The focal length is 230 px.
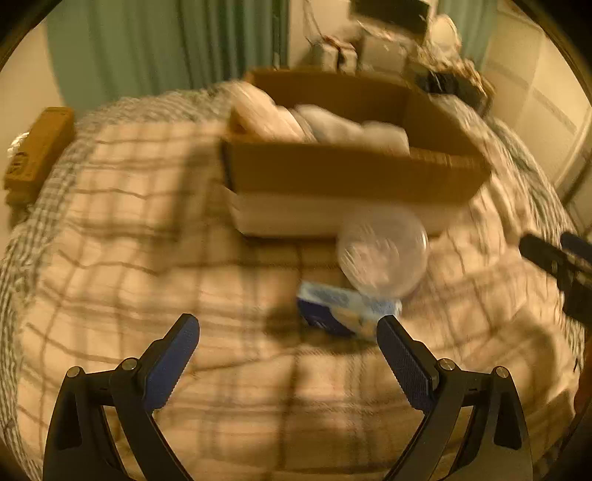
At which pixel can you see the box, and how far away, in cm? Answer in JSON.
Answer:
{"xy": [352, 174], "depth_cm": 13.2}

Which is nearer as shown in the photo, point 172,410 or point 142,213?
point 172,410

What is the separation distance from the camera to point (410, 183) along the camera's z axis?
0.135 m

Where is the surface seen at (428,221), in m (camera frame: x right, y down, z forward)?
(0.125, -0.029, 0.173)

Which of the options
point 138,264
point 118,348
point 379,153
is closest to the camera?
point 379,153

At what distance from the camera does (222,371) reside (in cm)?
14.7

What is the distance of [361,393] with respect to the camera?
135 millimetres

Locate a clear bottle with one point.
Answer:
[383,255]

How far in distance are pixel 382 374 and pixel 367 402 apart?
0.024 metres

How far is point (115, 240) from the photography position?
0.208 m

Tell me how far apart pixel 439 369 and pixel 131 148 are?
0.392 meters

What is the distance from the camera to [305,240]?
0.210 m

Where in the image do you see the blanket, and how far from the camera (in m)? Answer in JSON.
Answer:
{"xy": [259, 389], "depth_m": 0.136}

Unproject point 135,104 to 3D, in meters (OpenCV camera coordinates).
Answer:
(-0.329, -0.323, 0.332)

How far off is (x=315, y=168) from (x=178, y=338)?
11.6cm

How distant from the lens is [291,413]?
117mm

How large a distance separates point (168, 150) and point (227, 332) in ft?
0.850

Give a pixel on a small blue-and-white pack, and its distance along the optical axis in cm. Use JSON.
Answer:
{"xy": [344, 311], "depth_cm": 14.3}

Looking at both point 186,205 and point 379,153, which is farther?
point 186,205

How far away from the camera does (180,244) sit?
0.219m

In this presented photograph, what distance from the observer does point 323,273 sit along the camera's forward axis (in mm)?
202
